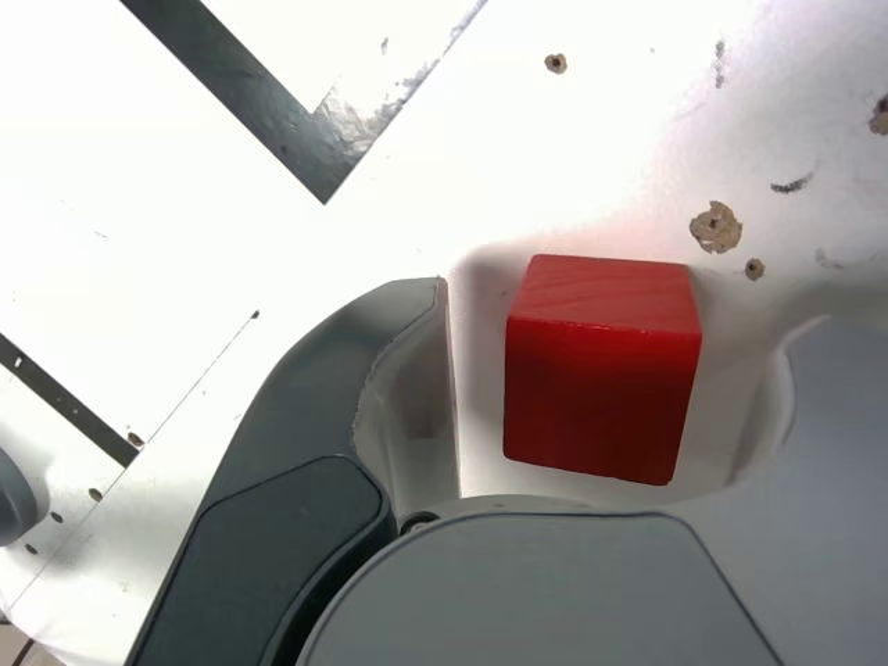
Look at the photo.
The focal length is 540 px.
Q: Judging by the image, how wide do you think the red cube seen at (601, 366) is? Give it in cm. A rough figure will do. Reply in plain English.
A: In reality, the red cube seen at (601, 366) is 4 centimetres wide.
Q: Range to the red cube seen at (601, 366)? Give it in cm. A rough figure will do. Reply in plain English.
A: The distance from the camera to the red cube seen at (601, 366) is 11 centimetres.
